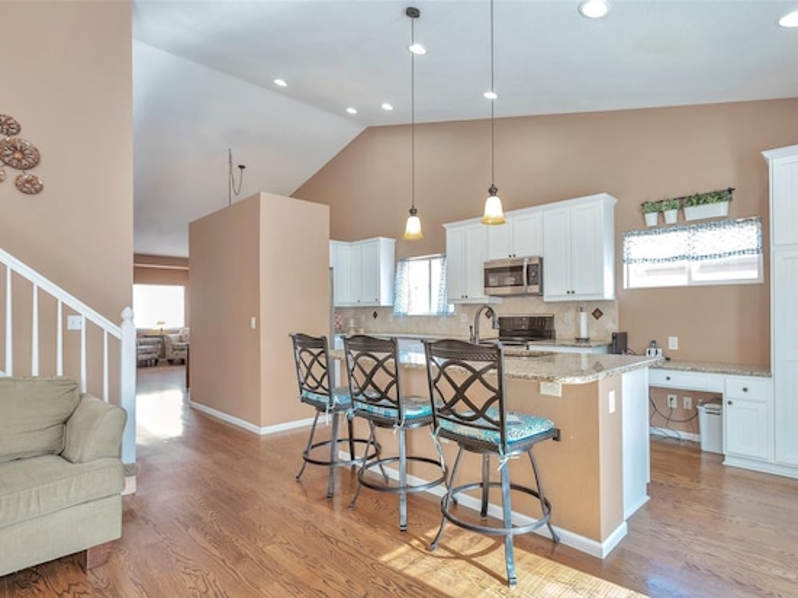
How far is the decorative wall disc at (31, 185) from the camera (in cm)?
323.6
